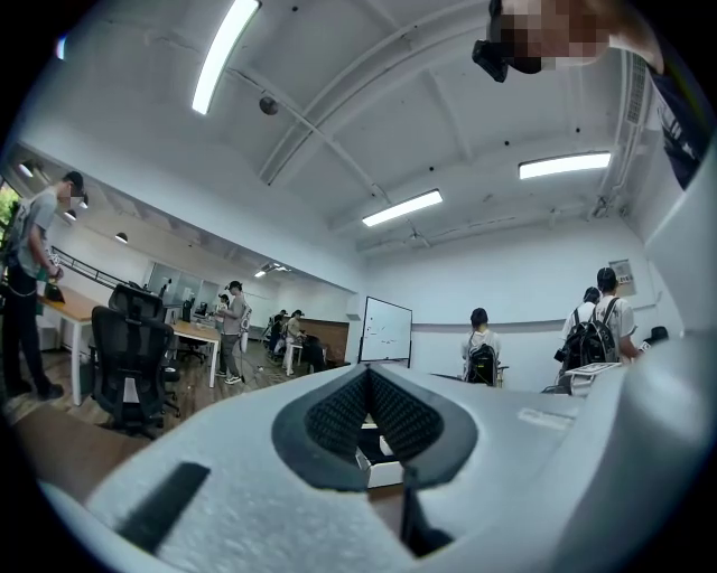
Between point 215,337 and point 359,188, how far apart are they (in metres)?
3.225

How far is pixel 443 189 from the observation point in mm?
2234

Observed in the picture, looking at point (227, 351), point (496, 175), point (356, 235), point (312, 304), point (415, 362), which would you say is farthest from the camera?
point (312, 304)

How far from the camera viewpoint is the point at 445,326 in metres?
2.703

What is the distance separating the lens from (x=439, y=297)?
2877 mm

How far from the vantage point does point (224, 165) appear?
189.5 centimetres

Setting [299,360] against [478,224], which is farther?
[299,360]

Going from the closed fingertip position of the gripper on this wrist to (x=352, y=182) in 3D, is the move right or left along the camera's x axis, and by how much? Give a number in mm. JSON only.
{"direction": "left", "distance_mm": 179}

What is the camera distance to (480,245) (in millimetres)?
2595

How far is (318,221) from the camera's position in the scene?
3.324 m

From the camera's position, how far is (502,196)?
2.006 metres

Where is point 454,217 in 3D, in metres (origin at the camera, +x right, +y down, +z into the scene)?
(1.637, -1.203, 2.702)

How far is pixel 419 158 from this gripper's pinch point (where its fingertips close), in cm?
262.8

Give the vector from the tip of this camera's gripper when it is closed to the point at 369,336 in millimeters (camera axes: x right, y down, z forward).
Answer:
(78, 653, 2134)

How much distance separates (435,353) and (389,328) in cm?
98.7

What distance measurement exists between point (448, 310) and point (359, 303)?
6.446ft

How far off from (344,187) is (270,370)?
4.005 metres

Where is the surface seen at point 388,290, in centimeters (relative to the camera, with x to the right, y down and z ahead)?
(55.2, 12.7, 364.4)

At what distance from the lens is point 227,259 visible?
4537 millimetres

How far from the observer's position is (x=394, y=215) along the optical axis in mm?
2241

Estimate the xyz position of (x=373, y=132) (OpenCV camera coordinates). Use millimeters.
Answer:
(134, -1900, 1683)

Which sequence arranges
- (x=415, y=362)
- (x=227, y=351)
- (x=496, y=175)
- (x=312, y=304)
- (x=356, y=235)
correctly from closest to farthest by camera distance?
(x=496, y=175) < (x=227, y=351) < (x=415, y=362) < (x=356, y=235) < (x=312, y=304)

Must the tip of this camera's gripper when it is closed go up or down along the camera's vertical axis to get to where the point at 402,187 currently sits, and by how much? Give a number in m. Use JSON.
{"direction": "up", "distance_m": 1.555}

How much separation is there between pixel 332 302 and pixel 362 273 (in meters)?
1.376

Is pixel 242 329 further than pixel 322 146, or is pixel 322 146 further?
pixel 242 329

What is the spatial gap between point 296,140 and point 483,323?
324.8 centimetres

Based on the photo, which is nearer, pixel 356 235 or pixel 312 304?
pixel 356 235
